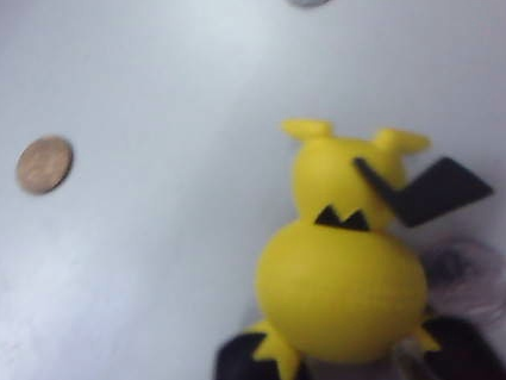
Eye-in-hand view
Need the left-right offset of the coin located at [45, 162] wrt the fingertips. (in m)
0.05 to the left

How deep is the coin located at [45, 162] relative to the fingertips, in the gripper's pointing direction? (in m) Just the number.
0.08

